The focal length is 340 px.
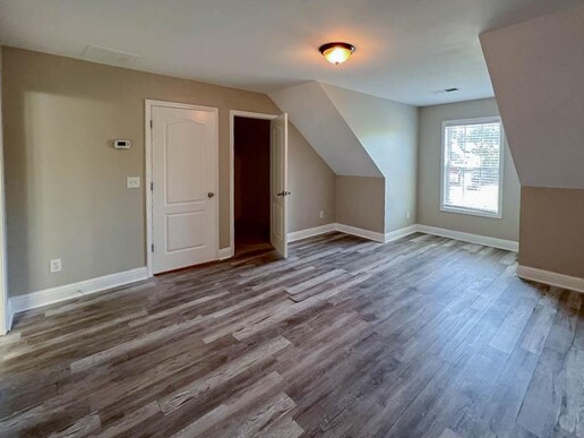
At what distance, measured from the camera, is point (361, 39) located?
300cm

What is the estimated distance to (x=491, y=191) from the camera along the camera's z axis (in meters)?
5.42

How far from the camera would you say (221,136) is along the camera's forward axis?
487 cm

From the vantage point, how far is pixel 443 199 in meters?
6.09

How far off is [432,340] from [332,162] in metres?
4.32

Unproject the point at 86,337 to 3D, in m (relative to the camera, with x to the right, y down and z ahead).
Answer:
(-1.66, 0.97, 2.90)

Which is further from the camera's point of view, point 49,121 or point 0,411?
point 49,121

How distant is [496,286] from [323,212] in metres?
3.48

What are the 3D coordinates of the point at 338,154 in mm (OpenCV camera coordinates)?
(844, -1123, 6041)

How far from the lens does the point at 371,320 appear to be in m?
3.00

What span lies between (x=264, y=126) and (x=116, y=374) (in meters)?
5.63

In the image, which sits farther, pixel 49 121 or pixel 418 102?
pixel 418 102

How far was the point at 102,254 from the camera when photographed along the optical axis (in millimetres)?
3987

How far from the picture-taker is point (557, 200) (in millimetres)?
3736

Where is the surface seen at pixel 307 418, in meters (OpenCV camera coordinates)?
(0.09, 1.11, 1.86)

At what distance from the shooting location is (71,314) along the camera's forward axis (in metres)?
3.38

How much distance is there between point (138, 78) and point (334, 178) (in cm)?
378

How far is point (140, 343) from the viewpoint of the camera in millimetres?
2770

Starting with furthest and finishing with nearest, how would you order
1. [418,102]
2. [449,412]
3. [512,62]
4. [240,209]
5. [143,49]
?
[240,209]
[418,102]
[143,49]
[512,62]
[449,412]

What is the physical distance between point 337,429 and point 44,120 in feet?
12.4

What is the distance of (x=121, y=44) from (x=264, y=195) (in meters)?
4.20

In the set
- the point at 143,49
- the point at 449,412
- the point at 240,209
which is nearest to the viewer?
the point at 449,412

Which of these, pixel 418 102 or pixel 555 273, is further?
pixel 418 102
